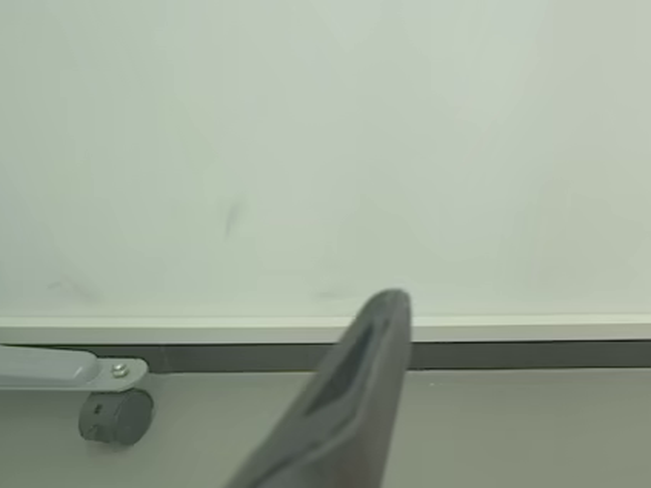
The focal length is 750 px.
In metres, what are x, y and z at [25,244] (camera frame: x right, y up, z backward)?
(-0.281, -0.002, -0.832)

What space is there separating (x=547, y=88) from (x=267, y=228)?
0.303 m

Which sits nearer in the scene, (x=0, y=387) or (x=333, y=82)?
(x=333, y=82)

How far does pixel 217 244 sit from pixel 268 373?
0.519 feet

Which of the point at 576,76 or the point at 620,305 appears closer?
the point at 576,76

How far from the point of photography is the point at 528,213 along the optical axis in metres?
0.701

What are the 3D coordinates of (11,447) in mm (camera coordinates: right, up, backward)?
(-298, -201, -825)

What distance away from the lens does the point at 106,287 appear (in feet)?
2.762

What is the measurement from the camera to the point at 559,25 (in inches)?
24.06

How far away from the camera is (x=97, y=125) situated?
0.750 metres

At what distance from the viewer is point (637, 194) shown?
666 millimetres

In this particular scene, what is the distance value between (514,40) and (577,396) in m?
0.375

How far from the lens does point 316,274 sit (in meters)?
0.786

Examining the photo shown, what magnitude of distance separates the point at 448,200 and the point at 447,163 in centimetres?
3.8

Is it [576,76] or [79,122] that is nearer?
[576,76]

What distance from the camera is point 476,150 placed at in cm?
68.2

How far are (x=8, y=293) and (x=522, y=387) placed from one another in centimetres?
53.6

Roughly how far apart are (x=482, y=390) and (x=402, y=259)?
17.0 centimetres

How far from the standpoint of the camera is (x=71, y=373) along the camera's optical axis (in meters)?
0.791

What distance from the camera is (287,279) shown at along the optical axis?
794mm

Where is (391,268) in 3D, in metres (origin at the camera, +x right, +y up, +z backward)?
(0.067, -0.024, -0.762)
